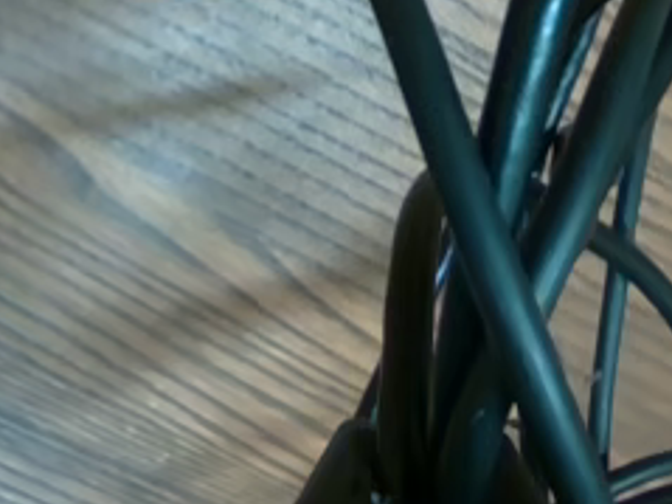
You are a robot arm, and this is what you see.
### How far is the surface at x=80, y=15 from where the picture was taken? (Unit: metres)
0.244 m

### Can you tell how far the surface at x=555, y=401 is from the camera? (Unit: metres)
0.071 m

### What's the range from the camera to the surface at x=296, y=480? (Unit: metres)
0.293 m

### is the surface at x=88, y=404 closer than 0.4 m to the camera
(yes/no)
yes

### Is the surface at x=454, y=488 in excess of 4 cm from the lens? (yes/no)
yes

